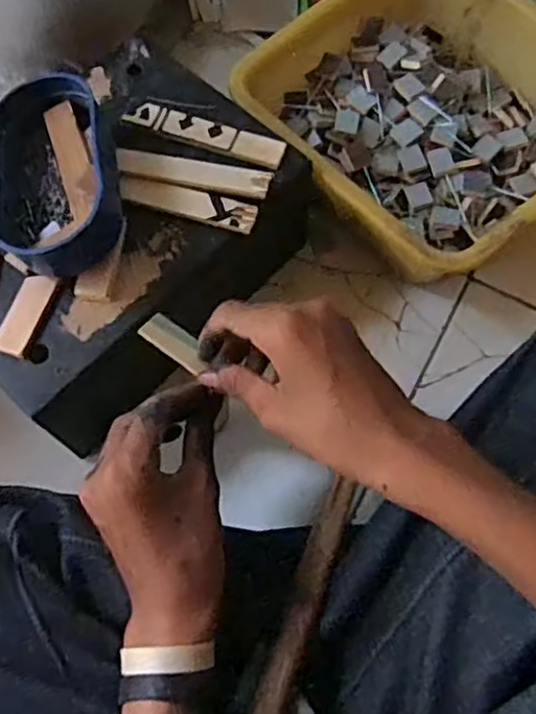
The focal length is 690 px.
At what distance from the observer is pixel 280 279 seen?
0.630 meters

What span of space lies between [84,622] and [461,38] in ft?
1.935

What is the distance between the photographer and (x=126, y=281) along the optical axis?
18.96 inches

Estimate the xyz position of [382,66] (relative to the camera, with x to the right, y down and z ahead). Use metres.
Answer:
(0.107, -0.274, 0.611)

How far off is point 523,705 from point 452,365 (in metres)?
0.272

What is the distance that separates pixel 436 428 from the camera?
1.285 feet

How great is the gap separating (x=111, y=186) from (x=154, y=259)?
60 millimetres

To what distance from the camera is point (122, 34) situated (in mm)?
554

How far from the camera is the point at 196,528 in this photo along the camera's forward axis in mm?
404

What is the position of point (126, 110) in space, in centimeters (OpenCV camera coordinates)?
(-11.3, -20.0, 52.4)

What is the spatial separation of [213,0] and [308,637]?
0.654 meters

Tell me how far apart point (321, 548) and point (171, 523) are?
126 mm

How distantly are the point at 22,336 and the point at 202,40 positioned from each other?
435mm

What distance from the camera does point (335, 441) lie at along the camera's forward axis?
1.245 feet

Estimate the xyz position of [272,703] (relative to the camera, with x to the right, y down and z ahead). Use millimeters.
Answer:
(2, 188, 412)

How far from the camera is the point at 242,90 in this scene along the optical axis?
1.838ft

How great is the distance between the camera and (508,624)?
0.407m

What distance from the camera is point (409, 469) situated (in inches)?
14.45
